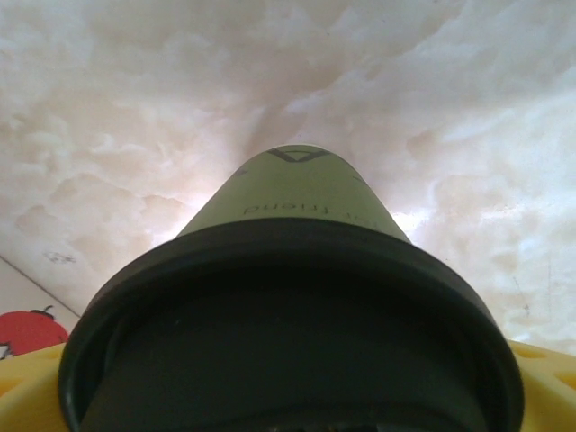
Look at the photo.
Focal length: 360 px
depth check: the surface at <425, 39> vs the surface at <17, 116>, which is farther
Use a full sentence. Of the surface at <425, 39> and the surface at <17, 116>, the camera is farther from the surface at <17, 116>.
Depth difference? the surface at <170, 14> vs. the surface at <334, 409>. No need to be exact. Use a full sentence. In this image, the surface at <170, 14> is behind the surface at <334, 409> by roughly 3 in.
Where along the depth axis is the surface at <547, 376>, counting from the camera? No need to be exact. Use a full sentence. The estimated depth of the surface at <547, 376> from the camera is 3 in.
From the camera's point of view, how much farther is the surface at <190, 92> than the surface at <338, 310>? No need to be exact. Use a full sentence. With the surface at <338, 310> set to zero depth, the surface at <190, 92> sits at 3 in.
Tell me the distance between the surface at <190, 92> and the surface at <17, 116>. No need to be exact. Use a full sentence. The distance separating the surface at <190, 92> and the surface at <17, 116> is roughly 3 in.
